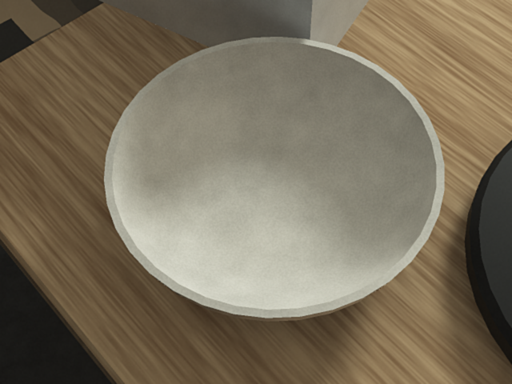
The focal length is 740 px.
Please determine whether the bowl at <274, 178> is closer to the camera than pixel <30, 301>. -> yes
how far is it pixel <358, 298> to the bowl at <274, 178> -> about 8 centimetres
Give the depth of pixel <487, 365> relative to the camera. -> about 27 centimetres
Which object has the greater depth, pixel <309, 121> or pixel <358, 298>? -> pixel <309, 121>
